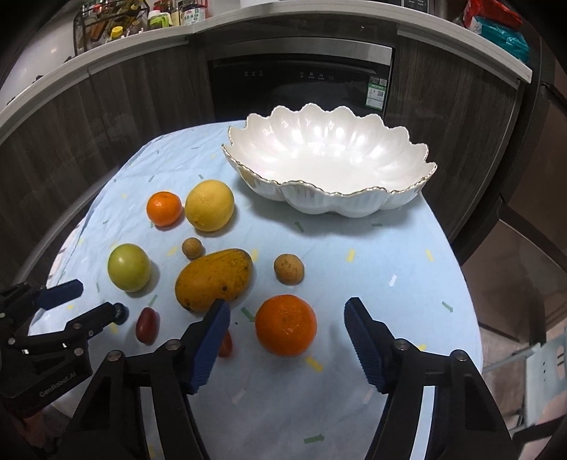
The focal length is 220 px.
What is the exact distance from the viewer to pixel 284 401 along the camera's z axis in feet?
0.422

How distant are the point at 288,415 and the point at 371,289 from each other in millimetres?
131

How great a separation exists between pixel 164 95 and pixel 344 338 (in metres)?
0.791

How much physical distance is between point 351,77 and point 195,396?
2.096ft

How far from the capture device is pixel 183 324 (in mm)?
168

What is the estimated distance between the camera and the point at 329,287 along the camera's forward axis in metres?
0.192

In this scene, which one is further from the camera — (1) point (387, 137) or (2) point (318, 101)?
(2) point (318, 101)

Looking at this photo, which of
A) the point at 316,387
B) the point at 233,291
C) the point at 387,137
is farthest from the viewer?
the point at 387,137

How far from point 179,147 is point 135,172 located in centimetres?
11.2

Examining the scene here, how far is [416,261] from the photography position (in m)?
0.204

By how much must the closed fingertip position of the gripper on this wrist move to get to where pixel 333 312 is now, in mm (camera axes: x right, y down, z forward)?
(39, 22, 48)

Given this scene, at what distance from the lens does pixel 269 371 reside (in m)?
0.145

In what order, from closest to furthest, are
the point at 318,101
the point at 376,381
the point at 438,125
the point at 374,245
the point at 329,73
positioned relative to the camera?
the point at 376,381 → the point at 374,245 → the point at 438,125 → the point at 329,73 → the point at 318,101

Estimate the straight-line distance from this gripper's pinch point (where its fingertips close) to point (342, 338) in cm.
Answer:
6.7

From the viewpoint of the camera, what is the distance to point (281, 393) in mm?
133

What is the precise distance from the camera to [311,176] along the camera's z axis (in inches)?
11.71

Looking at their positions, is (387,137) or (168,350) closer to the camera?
(168,350)

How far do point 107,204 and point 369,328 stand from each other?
409 millimetres

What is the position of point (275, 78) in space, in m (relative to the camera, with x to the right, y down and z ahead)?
(-0.032, -0.474, 0.496)

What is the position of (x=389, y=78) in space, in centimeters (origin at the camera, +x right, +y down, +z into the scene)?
(24.1, -38.6, 35.9)

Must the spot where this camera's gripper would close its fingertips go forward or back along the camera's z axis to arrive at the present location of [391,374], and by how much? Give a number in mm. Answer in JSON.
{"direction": "back", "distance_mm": 68}

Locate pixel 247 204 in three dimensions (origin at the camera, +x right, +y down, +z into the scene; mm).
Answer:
(-49, -49, 268)

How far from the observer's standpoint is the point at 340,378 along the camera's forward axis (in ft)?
0.456

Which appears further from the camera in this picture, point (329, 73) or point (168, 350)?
point (329, 73)

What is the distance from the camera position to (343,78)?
1.367 feet

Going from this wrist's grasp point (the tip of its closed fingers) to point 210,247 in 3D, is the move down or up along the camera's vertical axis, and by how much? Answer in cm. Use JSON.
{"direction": "up", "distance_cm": 3.2}

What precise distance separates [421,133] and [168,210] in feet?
1.839
